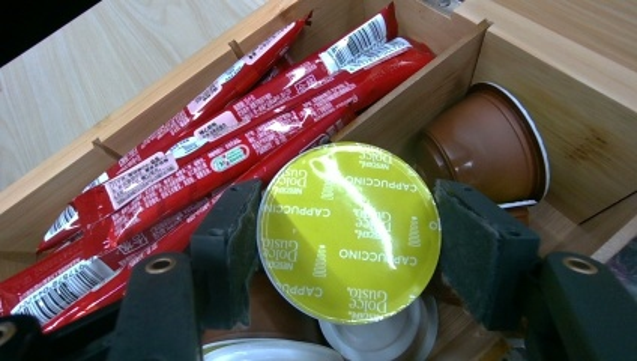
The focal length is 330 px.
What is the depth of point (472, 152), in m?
0.117
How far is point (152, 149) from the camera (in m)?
0.129
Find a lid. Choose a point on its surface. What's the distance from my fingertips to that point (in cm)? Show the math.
Where the fingertips would meet: pixel (343, 199), depth ≈ 11.2 cm
Lid: pixel (347, 224), depth ≈ 8.1 cm
Ahead = object depth - fingertip depth = 8.1 - 11.2 = -3.1 cm
Right of the fingertips ≈ -0.1 cm
Down from the fingertips ≈ 0.5 cm
Total distance = √(ahead² + right² + down²) = √((-3.1)² + (-0.1)² + 0.5²) = 3.1 cm
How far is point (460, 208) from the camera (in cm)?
7.7
